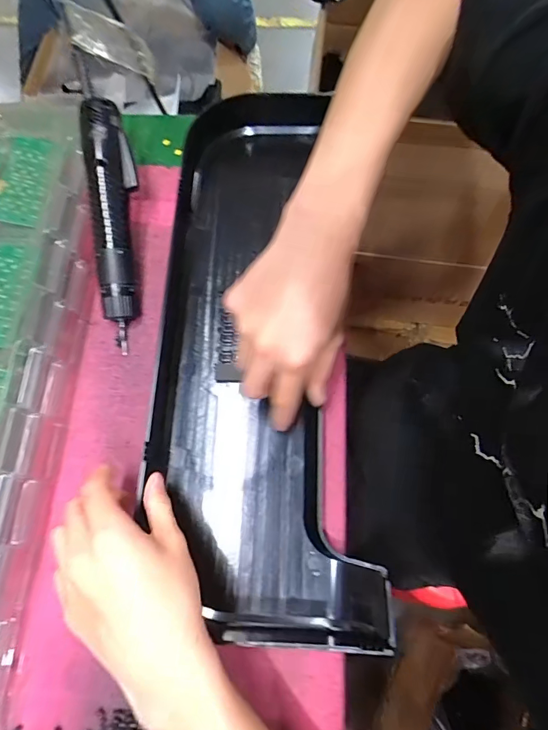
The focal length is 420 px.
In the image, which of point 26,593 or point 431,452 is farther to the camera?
point 431,452

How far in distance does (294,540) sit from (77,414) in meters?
0.22

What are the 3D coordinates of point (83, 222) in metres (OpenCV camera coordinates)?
(-0.183, -0.137, 0.403)

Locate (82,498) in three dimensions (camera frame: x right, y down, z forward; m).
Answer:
(-0.128, 0.089, 0.281)

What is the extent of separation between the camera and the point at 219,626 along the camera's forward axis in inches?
12.59

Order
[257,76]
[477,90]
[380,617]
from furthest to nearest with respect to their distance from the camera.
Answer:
[257,76] → [380,617] → [477,90]

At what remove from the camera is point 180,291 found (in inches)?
16.21

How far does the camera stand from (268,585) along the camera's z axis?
0.33m

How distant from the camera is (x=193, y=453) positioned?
36.2 centimetres

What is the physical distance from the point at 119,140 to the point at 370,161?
0.24 metres

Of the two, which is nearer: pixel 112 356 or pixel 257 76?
pixel 112 356

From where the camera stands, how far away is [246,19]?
121.0 centimetres

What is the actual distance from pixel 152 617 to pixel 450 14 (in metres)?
0.42

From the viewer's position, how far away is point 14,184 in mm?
402

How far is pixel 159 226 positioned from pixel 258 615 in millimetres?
368

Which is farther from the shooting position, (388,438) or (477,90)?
(388,438)

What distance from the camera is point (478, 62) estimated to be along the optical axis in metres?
0.27

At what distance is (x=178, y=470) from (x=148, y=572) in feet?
0.37

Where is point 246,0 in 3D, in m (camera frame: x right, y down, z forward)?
(-0.074, -0.974, 1.125)

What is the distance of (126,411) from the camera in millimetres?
380

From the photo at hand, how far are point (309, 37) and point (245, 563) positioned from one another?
1863 millimetres

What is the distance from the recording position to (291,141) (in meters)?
0.46

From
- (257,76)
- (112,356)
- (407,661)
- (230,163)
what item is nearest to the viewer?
(112,356)
